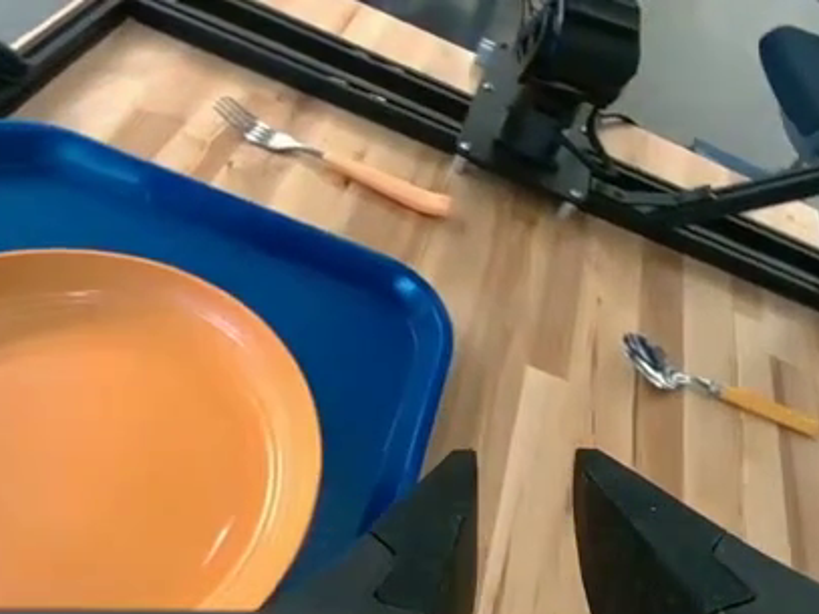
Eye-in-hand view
How far left or right should I steer the arm to line up with the plate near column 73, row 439 in millimeters? Say it as you would aloud. Two hundred twenty-five millimetres to the left.
How far forward until the jaws are level with the plate in millimeters? Say it as you would aloud. Two hundred fifteen millimetres.
